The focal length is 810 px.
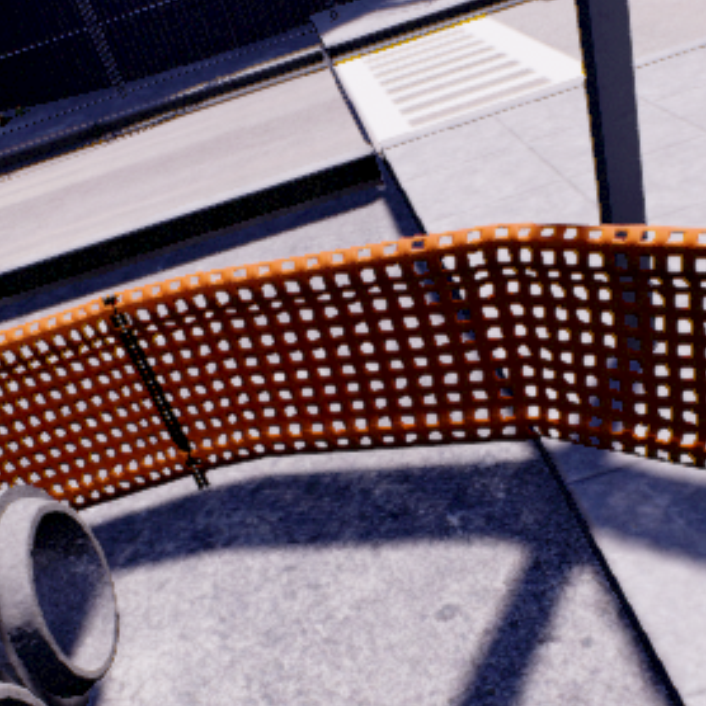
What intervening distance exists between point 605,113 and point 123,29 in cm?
1908

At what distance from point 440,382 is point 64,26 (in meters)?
19.9

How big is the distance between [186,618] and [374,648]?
41.2 inches

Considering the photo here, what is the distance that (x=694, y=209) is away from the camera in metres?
5.86

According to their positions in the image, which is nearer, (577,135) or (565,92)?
(577,135)

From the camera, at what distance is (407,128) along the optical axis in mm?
10827

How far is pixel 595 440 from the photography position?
13.0 ft

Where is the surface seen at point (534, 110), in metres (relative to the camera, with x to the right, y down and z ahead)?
(1.94, -2.51, 8.97)

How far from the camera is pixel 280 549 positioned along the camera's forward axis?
4.16 metres

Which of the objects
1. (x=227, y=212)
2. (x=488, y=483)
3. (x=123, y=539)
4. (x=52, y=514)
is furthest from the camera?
(x=227, y=212)

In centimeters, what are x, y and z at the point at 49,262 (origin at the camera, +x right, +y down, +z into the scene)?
(-342, -95, 946)

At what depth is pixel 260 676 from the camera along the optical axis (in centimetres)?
345

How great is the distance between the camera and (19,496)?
368 centimetres

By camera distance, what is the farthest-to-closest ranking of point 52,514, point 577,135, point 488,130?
1. point 488,130
2. point 577,135
3. point 52,514

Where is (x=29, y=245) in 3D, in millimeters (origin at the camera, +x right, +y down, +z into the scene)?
(-4328, -1369, 11269)

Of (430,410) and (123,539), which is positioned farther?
(123,539)

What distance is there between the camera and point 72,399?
455 centimetres

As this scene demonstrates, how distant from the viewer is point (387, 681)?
3.23 metres

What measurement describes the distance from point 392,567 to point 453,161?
212 inches

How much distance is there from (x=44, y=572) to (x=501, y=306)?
2.63m

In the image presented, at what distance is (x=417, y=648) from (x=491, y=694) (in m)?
0.41

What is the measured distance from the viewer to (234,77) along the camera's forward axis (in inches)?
637

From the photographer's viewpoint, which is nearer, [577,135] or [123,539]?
[123,539]
